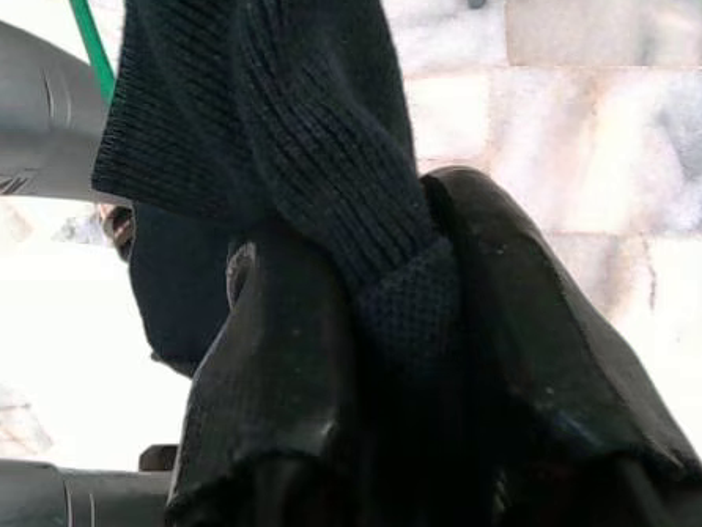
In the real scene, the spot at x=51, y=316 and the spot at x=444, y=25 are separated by 0.751 metres, point to point.
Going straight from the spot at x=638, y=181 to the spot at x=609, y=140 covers 0.072 metres.
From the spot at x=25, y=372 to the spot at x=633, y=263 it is 0.868 metres.
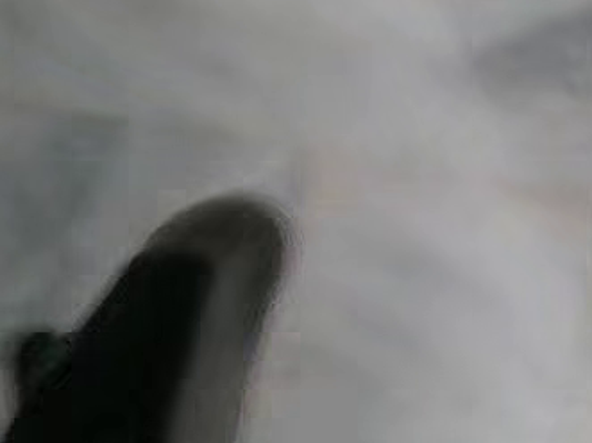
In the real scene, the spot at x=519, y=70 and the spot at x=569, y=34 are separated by 0.062 metres, point to point.
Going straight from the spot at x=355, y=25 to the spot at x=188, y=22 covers 0.182 metres.
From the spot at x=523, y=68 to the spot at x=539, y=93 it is 0.030 metres.
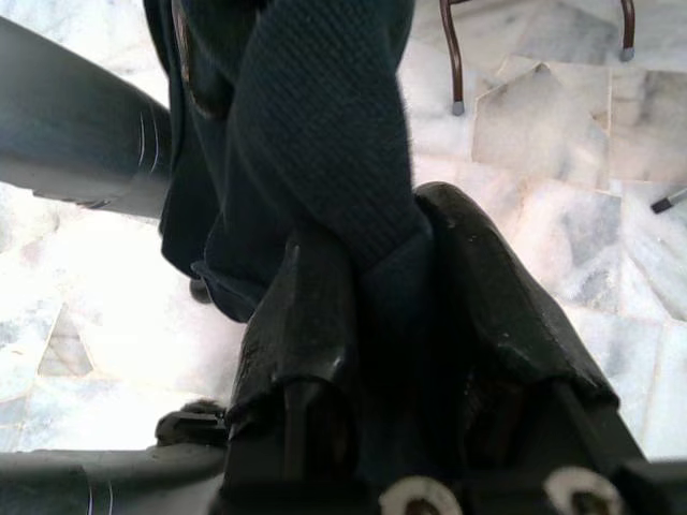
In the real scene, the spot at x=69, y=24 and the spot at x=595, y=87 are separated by 1.239 metres, point to point.
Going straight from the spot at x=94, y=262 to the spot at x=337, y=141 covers 0.949 metres.
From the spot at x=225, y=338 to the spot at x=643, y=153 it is 0.982 metres.
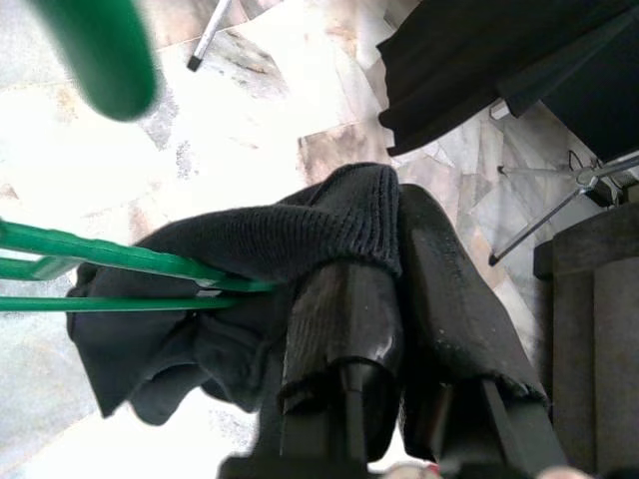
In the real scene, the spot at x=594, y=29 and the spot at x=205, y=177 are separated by 0.835 metres, point to point.
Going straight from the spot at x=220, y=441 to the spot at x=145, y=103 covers 0.809 metres.
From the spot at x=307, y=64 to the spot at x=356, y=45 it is 0.248 metres.
